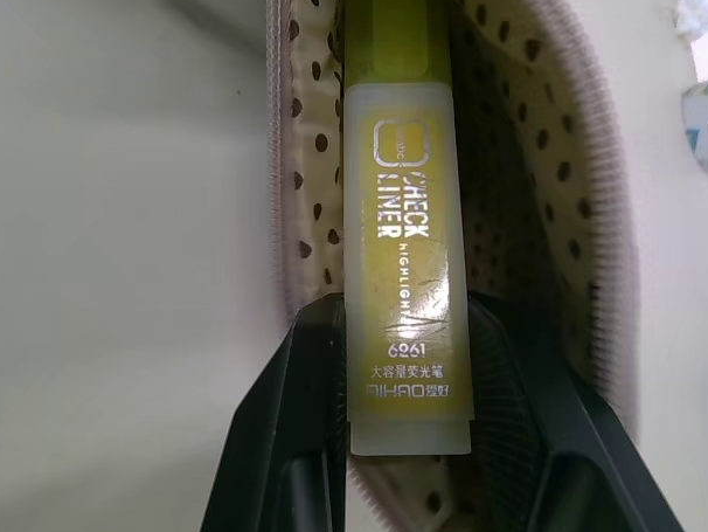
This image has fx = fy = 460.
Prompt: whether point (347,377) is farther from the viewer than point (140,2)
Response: nope

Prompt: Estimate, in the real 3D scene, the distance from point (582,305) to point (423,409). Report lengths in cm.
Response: 3.6cm

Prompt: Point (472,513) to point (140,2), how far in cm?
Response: 14.5cm

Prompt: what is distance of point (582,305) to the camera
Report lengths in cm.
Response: 8.6cm

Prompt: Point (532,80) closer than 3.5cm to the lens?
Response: nope

